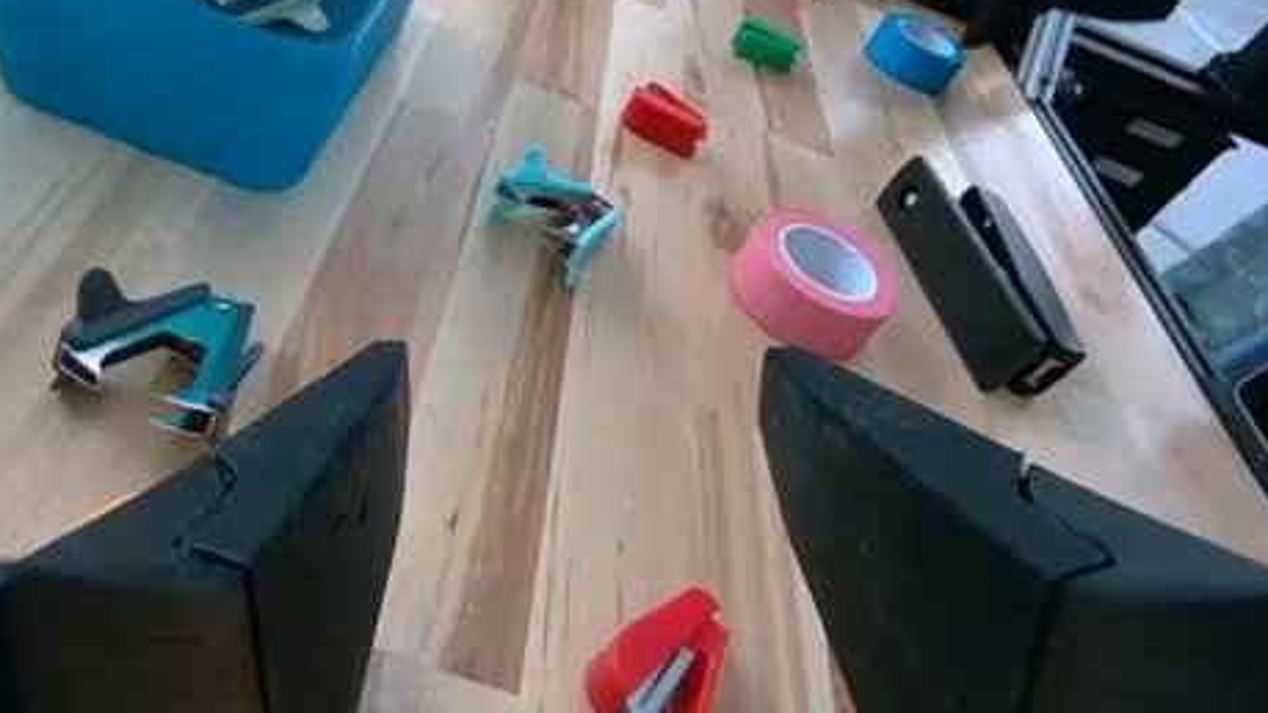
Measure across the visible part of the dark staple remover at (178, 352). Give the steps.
Physical size ≈ 4.5 cm
Opposite edges: (76, 310), (242, 379)
Size in the image = √((242 − 76)² + (379 − 310)²) = 180 px
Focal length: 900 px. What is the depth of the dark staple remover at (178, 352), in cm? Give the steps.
Distance = focal length × physical size / size in the image = 900 × 4.5 / 180 = 22.5 cm
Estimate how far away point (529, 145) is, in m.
0.393
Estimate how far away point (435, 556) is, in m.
0.236
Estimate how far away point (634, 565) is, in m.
0.255
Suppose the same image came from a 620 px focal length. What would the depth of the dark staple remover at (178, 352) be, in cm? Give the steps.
Distance = focal length × physical size / size in the image = 620 × 4.5 / 180 = 15.5 cm
